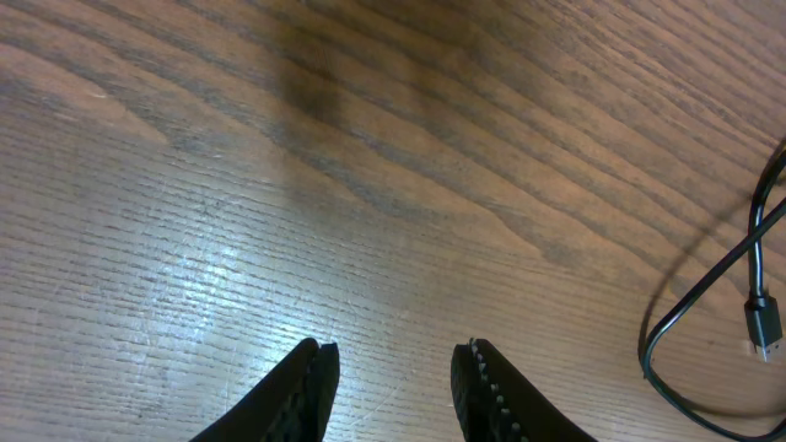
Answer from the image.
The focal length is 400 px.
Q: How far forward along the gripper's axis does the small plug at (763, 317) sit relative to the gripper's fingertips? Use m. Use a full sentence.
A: To be level with the small plug at (763, 317), the gripper must still advance 0.107 meters.
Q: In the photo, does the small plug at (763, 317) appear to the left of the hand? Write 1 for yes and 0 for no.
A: 0
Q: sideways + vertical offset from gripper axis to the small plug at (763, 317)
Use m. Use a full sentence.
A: In the gripper frame, pointing the fingers straight at the small plug at (763, 317) calls for a shift of 0.208 meters right and 0.075 meters down.
